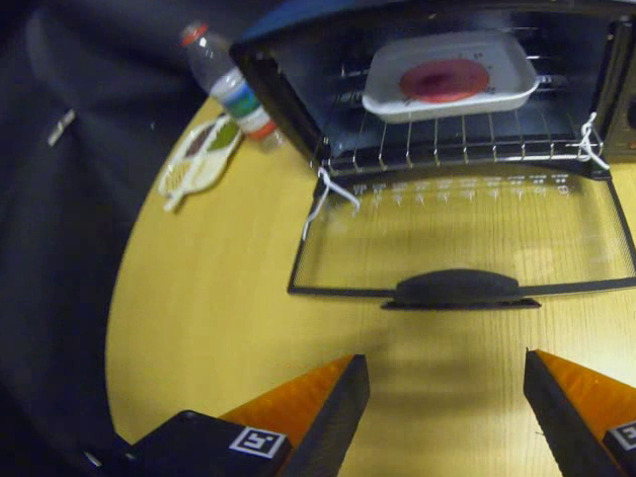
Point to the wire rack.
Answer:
(457, 138)

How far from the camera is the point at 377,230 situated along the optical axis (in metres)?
0.288

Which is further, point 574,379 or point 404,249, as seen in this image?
point 404,249

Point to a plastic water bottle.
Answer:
(225, 83)

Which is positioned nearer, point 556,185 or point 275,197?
point 556,185

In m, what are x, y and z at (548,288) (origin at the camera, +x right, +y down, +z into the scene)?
(0.159, 0.045, 0.188)

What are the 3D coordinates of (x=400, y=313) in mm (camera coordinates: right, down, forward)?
(63, 69, 249)

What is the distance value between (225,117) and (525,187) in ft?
1.572

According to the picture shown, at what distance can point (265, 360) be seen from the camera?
0.977 feet

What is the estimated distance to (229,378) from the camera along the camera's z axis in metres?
0.314

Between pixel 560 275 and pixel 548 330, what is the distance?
0.165ft

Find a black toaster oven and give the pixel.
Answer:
(488, 72)

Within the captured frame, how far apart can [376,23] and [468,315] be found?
0.242 metres

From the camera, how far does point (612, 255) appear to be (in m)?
0.173

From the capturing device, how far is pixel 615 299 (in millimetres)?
162

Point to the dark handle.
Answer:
(457, 288)

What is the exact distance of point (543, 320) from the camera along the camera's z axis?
189 mm

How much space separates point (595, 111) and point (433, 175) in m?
0.159

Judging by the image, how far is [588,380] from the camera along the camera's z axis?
8.0cm

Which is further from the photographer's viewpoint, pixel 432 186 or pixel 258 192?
pixel 258 192

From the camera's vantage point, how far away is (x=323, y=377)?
0.439ft
